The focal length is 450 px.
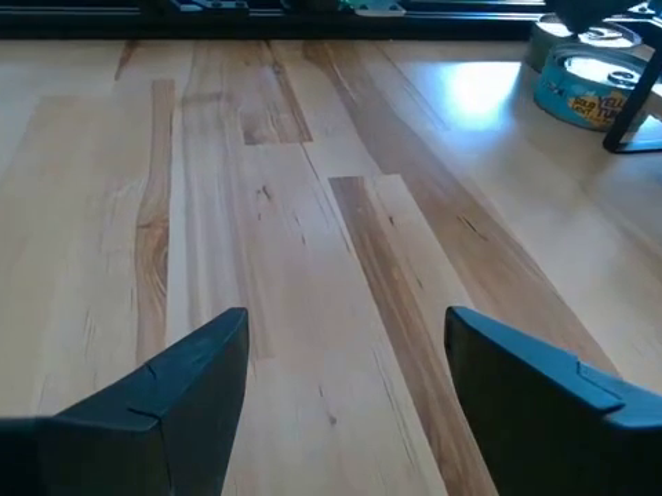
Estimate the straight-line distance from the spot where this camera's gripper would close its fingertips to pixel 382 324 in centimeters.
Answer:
8.0

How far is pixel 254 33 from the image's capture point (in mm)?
409

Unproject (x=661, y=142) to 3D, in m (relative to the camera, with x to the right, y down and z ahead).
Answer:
(0.234, -0.075, 0.326)

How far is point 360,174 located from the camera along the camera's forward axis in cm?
26.7

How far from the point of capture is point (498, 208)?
0.836ft

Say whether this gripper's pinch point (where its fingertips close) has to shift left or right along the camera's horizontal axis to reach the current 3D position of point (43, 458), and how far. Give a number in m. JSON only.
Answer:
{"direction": "left", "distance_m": 0.029}

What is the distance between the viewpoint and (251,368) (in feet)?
0.542

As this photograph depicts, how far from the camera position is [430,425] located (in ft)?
0.516

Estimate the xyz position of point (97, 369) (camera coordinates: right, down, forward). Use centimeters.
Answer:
(-8.4, 4.4, 15.7)

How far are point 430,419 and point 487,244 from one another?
0.106m

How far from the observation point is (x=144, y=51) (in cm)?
37.2

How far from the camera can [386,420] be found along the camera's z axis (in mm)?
157

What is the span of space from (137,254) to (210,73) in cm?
20.5

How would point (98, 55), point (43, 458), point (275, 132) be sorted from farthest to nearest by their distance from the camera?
point (98, 55), point (275, 132), point (43, 458)

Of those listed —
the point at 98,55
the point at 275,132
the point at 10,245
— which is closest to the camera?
the point at 10,245

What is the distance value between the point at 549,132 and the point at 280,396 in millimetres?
280

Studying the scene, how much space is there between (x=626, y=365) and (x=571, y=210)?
104mm

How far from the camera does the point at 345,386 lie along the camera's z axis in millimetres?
165

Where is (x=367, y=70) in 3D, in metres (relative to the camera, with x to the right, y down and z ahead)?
(0.031, -0.151, 0.383)

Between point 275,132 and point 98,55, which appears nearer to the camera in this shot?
point 275,132

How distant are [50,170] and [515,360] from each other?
25.5cm

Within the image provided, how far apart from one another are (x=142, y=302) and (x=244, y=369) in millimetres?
102

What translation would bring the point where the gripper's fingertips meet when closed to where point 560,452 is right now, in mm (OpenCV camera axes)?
(28, 11, -43)

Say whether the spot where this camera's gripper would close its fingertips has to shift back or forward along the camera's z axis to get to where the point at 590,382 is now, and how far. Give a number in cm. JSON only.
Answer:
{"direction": "back", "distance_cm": 4.0}

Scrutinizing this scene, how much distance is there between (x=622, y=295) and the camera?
21.5 centimetres

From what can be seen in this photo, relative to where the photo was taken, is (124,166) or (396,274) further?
(124,166)

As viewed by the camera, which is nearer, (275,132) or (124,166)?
(124,166)
